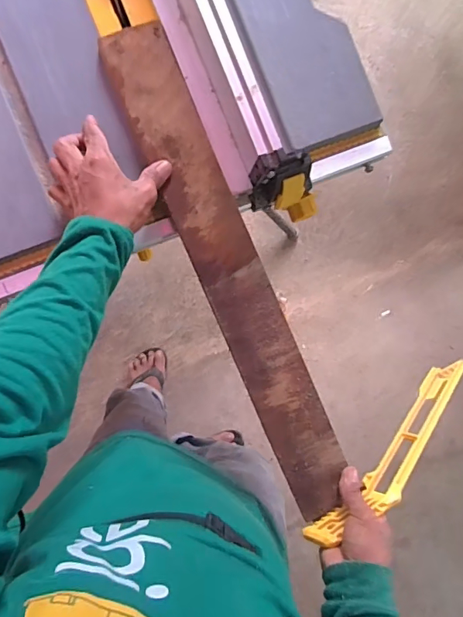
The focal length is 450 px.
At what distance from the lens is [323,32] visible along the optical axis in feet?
2.006

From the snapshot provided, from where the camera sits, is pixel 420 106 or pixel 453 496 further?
pixel 420 106

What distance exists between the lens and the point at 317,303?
1.449 m

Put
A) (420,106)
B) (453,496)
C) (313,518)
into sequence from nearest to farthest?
1. (313,518)
2. (453,496)
3. (420,106)

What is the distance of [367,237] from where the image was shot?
1.508 metres

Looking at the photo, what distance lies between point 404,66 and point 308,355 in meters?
1.043

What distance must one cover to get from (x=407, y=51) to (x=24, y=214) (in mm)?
1516

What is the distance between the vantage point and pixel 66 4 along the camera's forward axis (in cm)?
58.0

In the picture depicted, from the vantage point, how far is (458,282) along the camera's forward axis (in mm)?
1517

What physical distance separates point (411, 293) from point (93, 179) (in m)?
1.246

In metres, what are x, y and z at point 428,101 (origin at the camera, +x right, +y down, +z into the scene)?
(0.674, -0.709, 1.554)

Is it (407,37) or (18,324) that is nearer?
(18,324)

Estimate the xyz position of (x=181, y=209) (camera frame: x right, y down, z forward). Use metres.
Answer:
(-0.062, -0.122, 0.559)

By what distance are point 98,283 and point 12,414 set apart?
14.7cm

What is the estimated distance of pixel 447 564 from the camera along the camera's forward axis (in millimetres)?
1318

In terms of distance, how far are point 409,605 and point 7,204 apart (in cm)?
149.4

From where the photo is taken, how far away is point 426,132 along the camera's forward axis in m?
1.558

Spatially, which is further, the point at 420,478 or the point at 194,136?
the point at 420,478

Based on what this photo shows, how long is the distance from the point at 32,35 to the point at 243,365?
49.3cm

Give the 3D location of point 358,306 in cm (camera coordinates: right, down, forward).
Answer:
(40.7, -0.6, 146.0)

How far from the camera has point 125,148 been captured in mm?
566

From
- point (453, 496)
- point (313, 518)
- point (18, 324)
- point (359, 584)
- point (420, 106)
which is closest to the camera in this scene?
point (18, 324)

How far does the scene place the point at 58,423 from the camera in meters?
0.391
